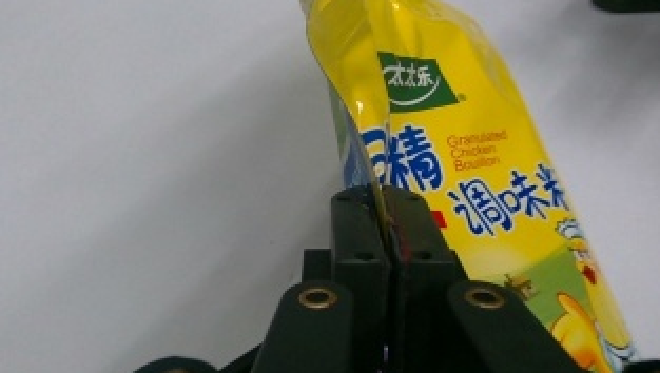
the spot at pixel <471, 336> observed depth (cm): 6
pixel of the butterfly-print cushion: no butterfly-print cushion in view
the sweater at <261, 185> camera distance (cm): can't see any sweater
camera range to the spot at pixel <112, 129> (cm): 18
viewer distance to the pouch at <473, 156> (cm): 14
